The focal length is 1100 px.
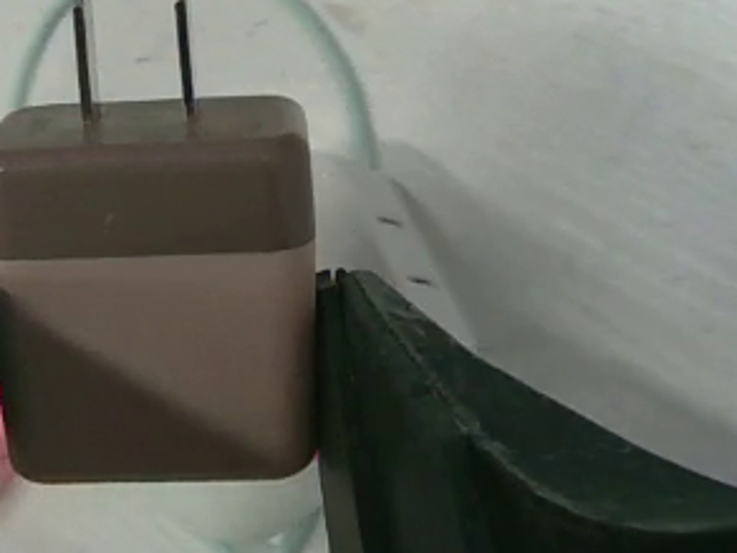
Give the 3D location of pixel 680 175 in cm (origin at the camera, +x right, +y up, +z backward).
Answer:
(5.1, 1.7, -19.2)

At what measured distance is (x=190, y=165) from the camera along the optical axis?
12.4cm

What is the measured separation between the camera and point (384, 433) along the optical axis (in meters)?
0.108

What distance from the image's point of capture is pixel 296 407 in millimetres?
137

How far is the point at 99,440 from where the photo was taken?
137mm

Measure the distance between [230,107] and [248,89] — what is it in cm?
8.8

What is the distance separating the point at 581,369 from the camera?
0.202 m

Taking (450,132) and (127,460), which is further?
(450,132)

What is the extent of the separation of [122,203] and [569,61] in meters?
0.100

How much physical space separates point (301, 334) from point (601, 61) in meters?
0.089

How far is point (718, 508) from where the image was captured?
7.3cm

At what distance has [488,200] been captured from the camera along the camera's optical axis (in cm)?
20.6

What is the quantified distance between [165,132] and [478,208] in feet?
0.295

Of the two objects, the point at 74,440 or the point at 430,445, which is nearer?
the point at 430,445

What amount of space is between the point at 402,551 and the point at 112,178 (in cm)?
5.3

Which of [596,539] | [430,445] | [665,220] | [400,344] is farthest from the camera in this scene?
[665,220]

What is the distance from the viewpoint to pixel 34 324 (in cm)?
13.1

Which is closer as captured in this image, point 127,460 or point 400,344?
point 400,344

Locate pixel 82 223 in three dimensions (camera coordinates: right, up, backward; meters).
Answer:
(-0.034, 0.006, -0.126)

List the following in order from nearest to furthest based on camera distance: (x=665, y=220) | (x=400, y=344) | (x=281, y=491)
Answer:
1. (x=400, y=344)
2. (x=665, y=220)
3. (x=281, y=491)

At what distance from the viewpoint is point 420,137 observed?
0.690 ft

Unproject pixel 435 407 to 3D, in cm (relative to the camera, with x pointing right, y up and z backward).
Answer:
(0.5, -1.1, -9.6)

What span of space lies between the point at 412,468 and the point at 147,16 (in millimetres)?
164
